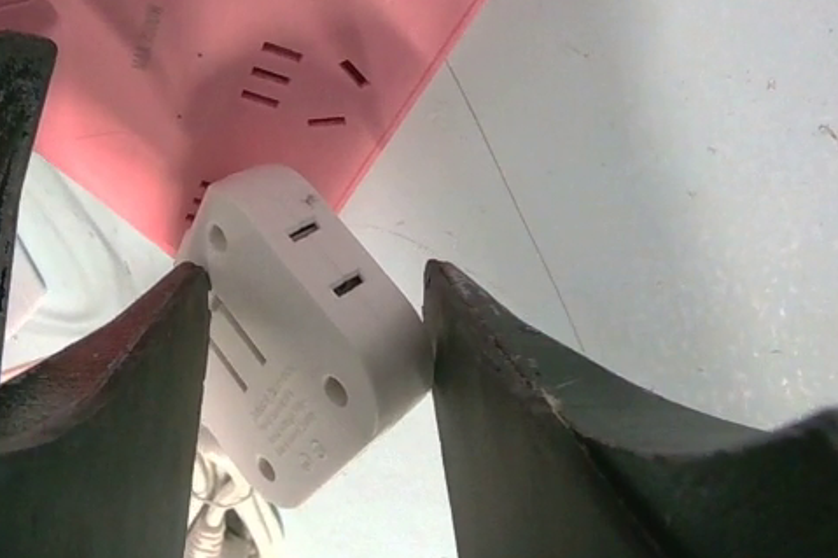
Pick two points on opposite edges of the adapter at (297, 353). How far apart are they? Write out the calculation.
Physical size ≈ 5.0 cm
Opposite edges: (192, 228), (371, 441)
Size in pixels = √((371 − 192)² + (441 − 228)²) = 278 px
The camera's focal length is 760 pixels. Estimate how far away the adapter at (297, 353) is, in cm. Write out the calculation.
Depth = focal length × physical size / size in pixels = 760 × 5.0 / 278 = 13.7 cm
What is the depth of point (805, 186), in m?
0.152
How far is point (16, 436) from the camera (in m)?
0.067
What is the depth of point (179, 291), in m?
0.123
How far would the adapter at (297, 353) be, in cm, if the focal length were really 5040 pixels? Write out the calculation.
Depth = focal length × physical size / size in pixels = 5040 × 5.0 / 278 = 90.6 cm
